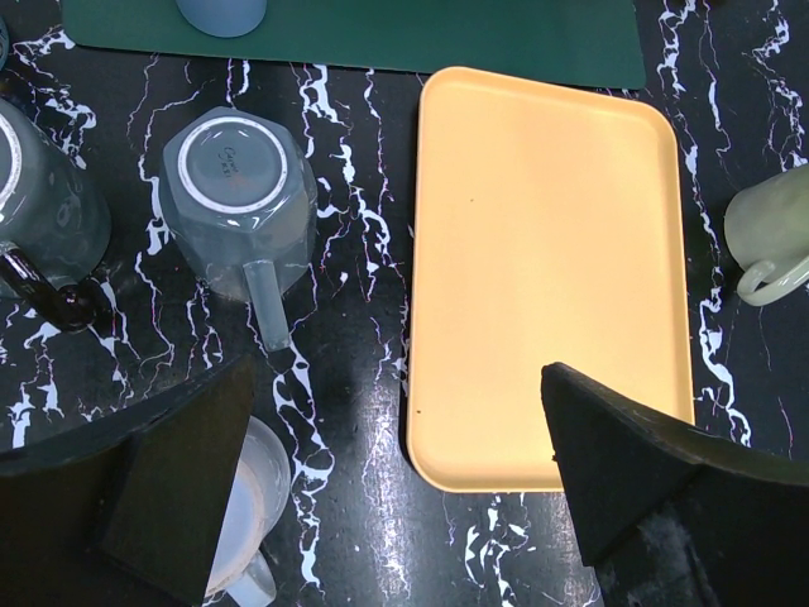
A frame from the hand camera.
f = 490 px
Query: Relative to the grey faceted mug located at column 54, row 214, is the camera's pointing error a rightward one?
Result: yes
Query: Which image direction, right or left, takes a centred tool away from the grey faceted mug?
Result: right
